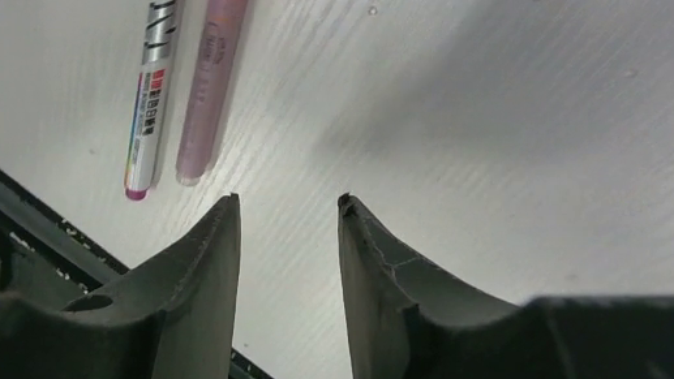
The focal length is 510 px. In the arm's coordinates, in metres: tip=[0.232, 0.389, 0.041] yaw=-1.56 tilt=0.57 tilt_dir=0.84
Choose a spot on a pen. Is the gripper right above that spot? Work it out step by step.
Pen: pixel (163, 12)
Spot straight below the gripper: (324, 159)
Gap right in the image ≈ -0.055 m
Gap up in the image ≈ 0.045 m
Image right, in the arm's axes = (cos(yaw), sin(yaw)) = (cos(-1.56), sin(-1.56)) = (0.011, -1.000)
Image up, in the arm's axes = (-sin(yaw), cos(yaw)) = (1.000, 0.011)
Move = gap right × image right + gap up × image up = -0.055 × (0.011, -1.000) + 0.045 × (1.000, 0.011) = (0.044, 0.055) m
New position = tip + move = (0.232, 0.389) + (0.044, 0.055) = (0.276, 0.444) m
Distance to move = √(0.044² + 0.055²) = 0.070 m
Lined up (within 0.02 m)? 0.070 ≥ 0.02, so no
